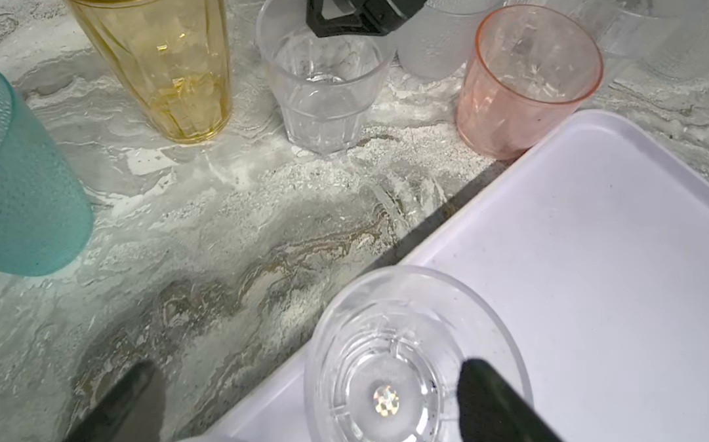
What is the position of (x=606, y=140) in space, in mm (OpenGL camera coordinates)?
(180, 58, -331)

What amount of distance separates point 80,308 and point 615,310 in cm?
31.8

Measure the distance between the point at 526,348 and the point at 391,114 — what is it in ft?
0.539

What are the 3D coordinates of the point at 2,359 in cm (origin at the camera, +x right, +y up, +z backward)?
(-20.0, -7.2, -25.0)

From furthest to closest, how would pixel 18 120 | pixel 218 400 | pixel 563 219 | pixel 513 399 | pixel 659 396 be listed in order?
pixel 563 219
pixel 659 396
pixel 218 400
pixel 18 120
pixel 513 399

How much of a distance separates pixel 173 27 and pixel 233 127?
11.8 cm

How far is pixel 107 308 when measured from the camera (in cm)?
26.4

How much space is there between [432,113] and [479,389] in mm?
258

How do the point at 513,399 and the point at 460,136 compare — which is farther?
the point at 460,136

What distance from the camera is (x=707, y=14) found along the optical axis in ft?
1.002

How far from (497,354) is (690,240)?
200 millimetres

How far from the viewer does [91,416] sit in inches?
3.09

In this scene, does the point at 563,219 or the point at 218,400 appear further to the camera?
the point at 563,219

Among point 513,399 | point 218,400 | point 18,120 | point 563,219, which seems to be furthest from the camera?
point 563,219

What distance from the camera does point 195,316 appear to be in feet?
0.879

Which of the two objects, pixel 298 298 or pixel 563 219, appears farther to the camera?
pixel 563 219

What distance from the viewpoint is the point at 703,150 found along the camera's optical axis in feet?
1.104

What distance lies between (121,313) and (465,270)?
209mm

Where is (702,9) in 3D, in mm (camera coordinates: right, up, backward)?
(237, 137, -304)

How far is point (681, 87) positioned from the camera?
1.171 ft

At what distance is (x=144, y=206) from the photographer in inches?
11.29

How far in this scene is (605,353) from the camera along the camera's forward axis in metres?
0.281

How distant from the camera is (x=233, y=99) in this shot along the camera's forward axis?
1.053 ft
